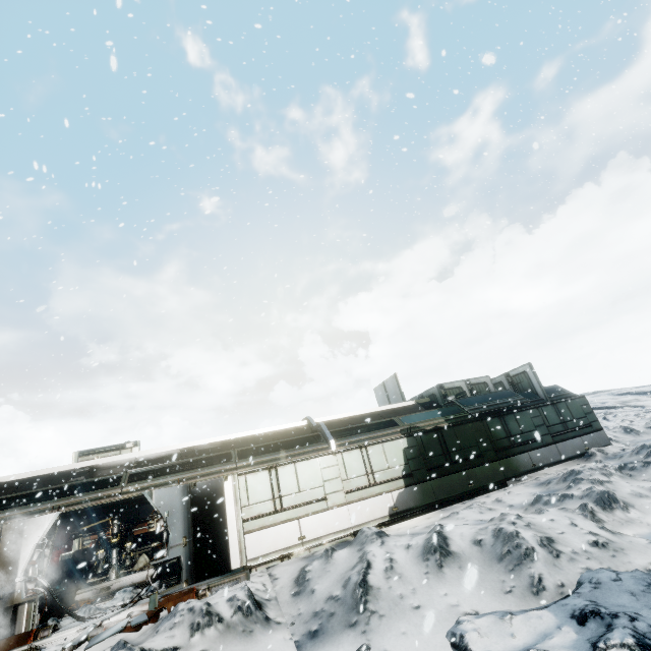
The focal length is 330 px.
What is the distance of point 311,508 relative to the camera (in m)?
11.3

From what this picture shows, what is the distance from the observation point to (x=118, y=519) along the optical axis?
15094 millimetres

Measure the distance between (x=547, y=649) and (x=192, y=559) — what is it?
30.2ft

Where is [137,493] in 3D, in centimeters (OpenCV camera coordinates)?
(-602, 540, 1044)

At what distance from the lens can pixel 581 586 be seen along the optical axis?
6.08 metres

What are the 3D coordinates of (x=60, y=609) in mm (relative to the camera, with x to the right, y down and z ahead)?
(-10430, 11191, 12812)

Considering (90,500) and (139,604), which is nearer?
(139,604)

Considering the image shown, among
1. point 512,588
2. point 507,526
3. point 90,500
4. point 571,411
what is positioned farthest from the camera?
point 571,411

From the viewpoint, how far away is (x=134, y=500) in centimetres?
1591

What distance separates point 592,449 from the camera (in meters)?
15.8

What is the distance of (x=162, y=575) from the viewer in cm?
1417

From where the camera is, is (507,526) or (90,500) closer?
(507,526)

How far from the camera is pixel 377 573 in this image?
766 centimetres

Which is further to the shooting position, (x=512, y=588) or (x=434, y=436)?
(x=434, y=436)

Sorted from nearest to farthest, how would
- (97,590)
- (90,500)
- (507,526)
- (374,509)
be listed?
(507,526) < (90,500) < (374,509) < (97,590)

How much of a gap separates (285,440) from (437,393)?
8.76m

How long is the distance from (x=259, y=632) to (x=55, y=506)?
7557 millimetres

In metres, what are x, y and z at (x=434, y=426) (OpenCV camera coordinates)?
(4.86, 4.50, 14.47)

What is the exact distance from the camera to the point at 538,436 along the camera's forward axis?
15.3 metres

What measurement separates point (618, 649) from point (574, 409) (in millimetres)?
15364

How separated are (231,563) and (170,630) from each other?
12.2 ft

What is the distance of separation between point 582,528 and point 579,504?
2059 mm

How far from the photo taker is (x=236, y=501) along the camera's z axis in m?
10.9
